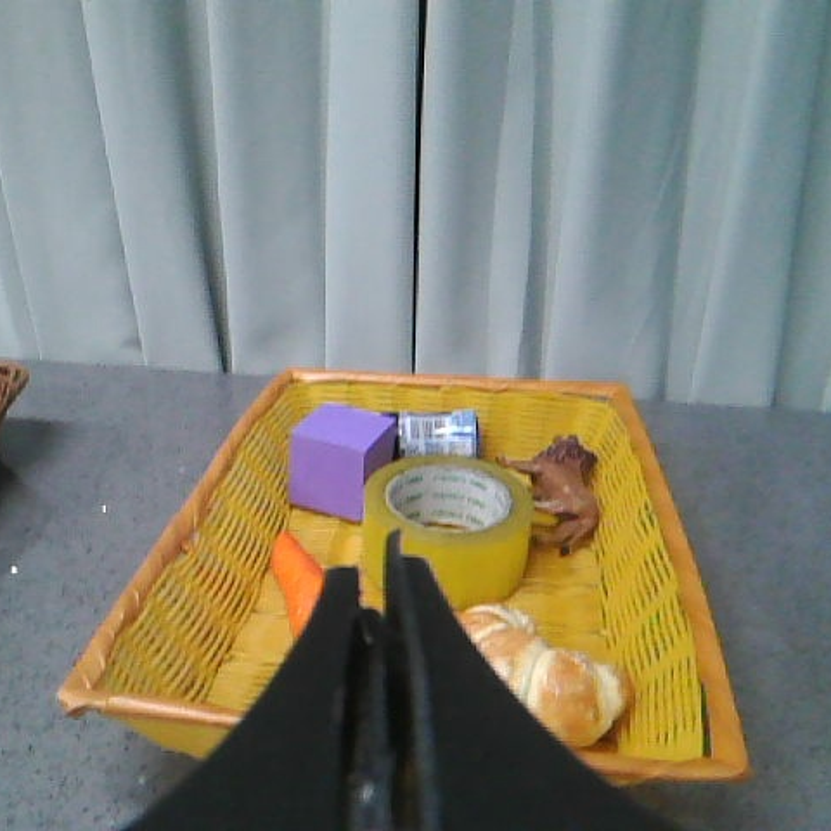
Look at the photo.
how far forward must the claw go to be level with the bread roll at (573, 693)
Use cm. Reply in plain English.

The axial distance from the jaws to the bread roll at (573, 693) is 22.5 centimeters.

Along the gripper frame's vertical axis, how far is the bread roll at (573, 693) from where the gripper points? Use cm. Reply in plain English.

The TCP, moving up or down in the gripper's own frame to center on the bread roll at (573, 693), needs to go 19.6 centimeters down.

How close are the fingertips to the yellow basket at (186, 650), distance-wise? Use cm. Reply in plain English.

Right now, the yellow basket at (186, 650) is 35.9 centimeters from the gripper tips.

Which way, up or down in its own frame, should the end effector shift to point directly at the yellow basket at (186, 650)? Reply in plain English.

In the tool frame, the vertical direction toward the yellow basket at (186, 650) is down.

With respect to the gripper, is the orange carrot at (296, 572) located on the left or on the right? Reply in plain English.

The lateral correction needed for the orange carrot at (296, 572) is to the left.

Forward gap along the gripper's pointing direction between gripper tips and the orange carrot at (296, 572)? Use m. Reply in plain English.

Looking down the gripper's axis, the fingertips are behind the orange carrot at (296, 572) by 0.336 meters.

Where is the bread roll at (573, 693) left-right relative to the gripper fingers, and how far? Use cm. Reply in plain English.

The left/right displacement of the bread roll at (573, 693) relative to the tool tip is 9.2 centimeters right.

